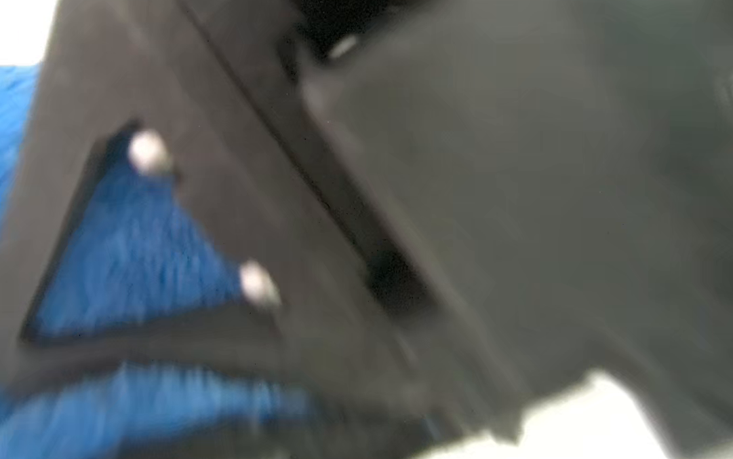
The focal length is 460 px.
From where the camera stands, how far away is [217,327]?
0.220 feet

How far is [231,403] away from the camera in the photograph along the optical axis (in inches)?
2.57

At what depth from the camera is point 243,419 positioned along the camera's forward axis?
64 mm

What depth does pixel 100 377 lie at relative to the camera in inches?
2.67

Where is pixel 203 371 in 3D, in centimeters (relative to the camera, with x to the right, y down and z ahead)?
(-2.4, 2.0, 6.7)

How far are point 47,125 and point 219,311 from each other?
0.117 feet

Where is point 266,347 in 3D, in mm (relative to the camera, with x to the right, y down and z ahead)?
(-14, 15, 65)

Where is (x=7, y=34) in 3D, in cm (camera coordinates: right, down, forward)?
(-27.4, -13.9, 28.4)

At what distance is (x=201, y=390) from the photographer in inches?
2.60

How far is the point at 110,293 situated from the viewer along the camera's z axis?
0.07 m

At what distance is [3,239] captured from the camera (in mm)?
57

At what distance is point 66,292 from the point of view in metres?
0.07

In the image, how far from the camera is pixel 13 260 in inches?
2.32
